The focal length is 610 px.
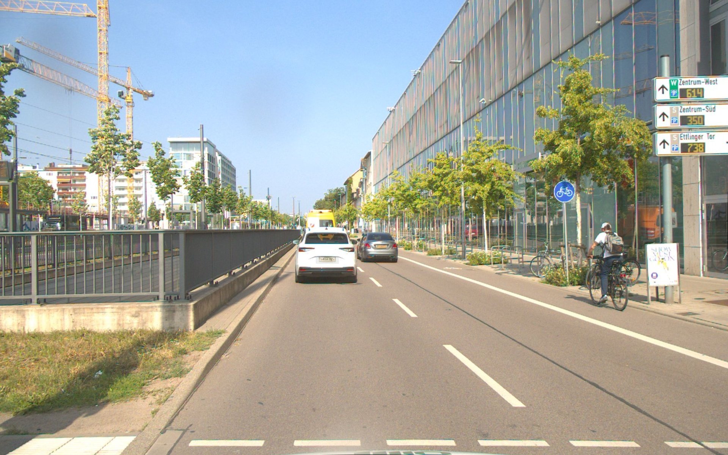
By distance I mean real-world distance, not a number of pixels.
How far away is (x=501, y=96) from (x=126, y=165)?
21981 millimetres

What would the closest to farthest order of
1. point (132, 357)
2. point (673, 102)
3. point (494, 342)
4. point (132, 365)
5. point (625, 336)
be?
point (132, 365) → point (132, 357) → point (494, 342) → point (625, 336) → point (673, 102)

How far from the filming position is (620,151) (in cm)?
1860

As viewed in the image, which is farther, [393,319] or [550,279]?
[550,279]

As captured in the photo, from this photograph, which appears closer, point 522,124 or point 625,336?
point 625,336

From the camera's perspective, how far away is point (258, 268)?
731 inches

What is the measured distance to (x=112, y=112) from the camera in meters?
26.8

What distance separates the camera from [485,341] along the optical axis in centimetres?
928

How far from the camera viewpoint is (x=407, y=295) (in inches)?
623

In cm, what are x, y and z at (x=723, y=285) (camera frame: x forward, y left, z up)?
(1609, -929, -155)

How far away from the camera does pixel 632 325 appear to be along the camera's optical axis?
11.1 metres

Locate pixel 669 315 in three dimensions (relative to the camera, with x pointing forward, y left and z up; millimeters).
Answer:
(12213, -5969, -1740)

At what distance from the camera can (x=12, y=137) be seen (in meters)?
17.0

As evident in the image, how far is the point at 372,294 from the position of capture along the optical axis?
16.1 m

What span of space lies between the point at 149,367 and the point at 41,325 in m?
2.41

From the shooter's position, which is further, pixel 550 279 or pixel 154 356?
pixel 550 279

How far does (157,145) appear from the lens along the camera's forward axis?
36688 mm

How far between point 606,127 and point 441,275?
8.52 metres

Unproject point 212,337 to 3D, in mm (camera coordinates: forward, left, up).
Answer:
(8509, 2182, -1501)

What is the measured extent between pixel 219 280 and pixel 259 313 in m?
1.04

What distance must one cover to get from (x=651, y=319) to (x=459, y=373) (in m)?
6.67

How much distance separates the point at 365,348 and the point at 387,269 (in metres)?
17.9

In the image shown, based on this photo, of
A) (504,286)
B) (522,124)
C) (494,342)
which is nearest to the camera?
(494,342)
